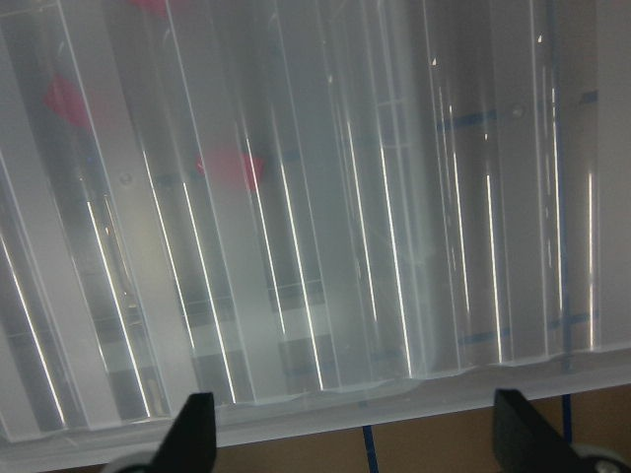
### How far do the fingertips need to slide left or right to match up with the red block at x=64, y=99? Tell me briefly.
6.6 inches left, roughly.

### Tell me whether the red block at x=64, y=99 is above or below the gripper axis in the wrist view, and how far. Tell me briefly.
5.2 inches up in the tool frame.

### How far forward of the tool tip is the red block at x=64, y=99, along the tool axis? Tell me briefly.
5.1 inches forward.

